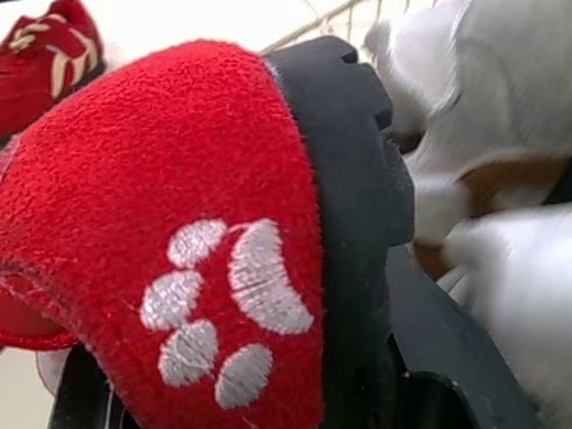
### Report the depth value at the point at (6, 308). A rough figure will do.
Around 3 inches

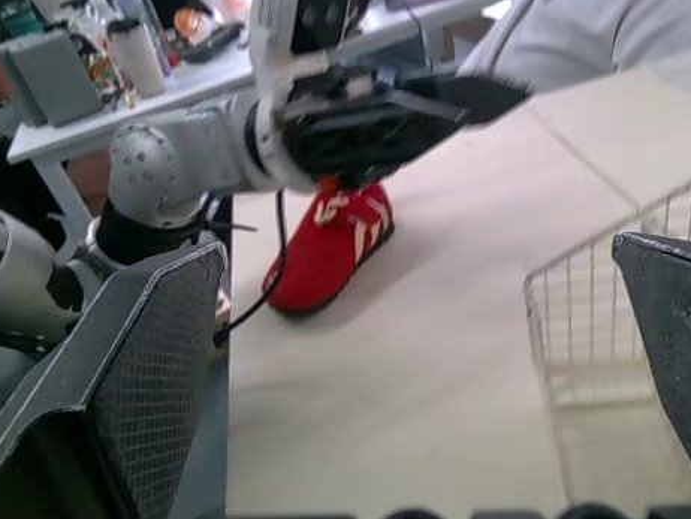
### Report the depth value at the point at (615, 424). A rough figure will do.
Around 14 inches

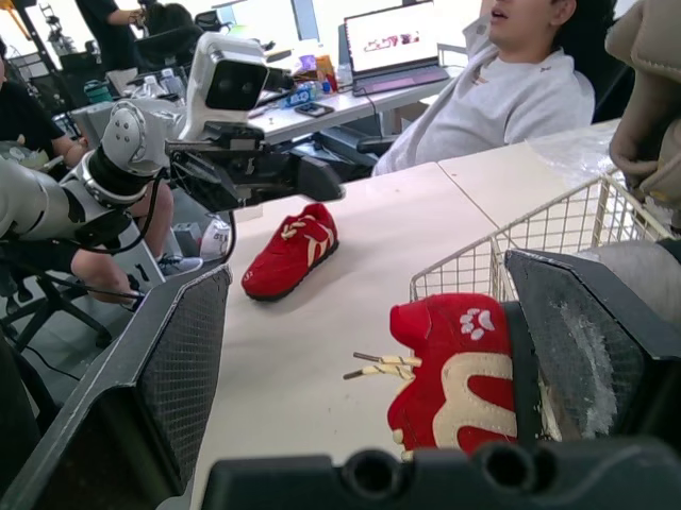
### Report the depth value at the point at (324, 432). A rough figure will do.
Around 14 inches

